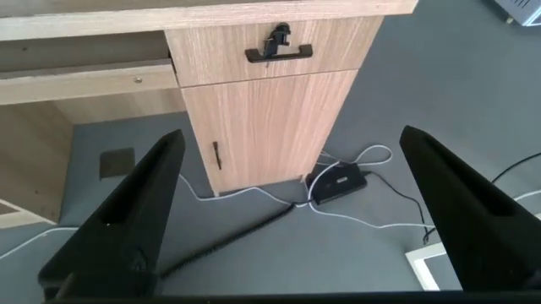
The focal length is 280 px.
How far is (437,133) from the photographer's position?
125.9cm

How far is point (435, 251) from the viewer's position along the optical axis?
3.110ft

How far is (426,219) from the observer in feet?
3.508
